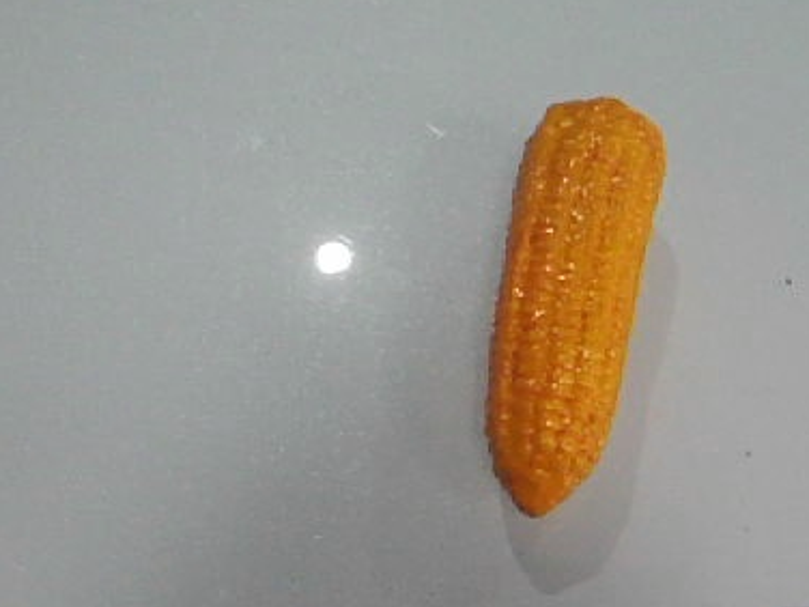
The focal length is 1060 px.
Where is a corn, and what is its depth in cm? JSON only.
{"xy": [590, 181], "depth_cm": 32.6}
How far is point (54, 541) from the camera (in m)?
0.323
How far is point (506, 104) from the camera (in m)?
0.390
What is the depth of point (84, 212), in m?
0.371
